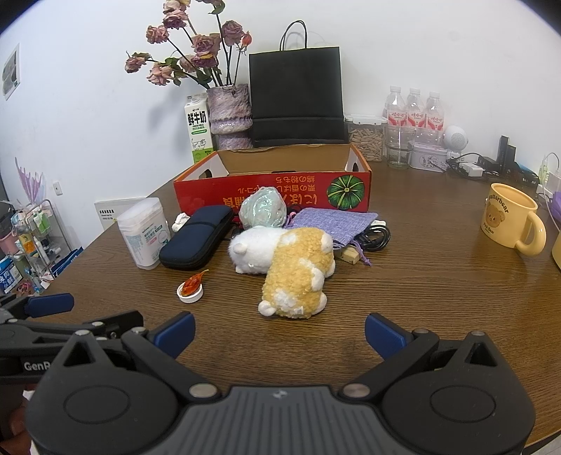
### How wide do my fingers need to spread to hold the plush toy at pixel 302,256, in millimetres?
Roughly 52 millimeters.

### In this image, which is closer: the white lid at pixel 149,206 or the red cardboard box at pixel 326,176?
The white lid.

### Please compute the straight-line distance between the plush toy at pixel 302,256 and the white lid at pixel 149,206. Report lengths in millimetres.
Roughly 219 millimeters.

